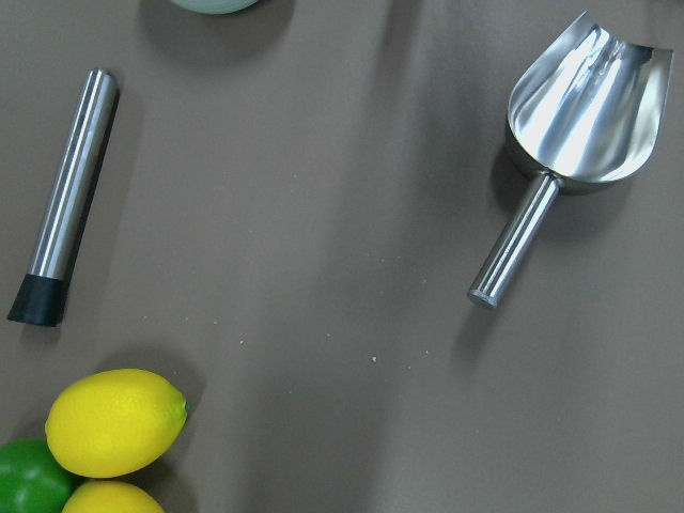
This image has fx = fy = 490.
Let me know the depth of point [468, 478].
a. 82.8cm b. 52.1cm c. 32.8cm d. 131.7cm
c
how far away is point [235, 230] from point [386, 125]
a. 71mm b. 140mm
b
